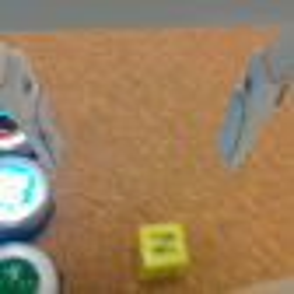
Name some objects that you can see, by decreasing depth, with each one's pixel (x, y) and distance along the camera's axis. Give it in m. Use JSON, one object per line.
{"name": "illuminated silver button", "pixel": [26, 201], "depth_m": 0.293}
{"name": "yellow cube", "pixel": [162, 246], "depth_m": 0.289}
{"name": "illuminated silver button", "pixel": [22, 267], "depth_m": 0.266}

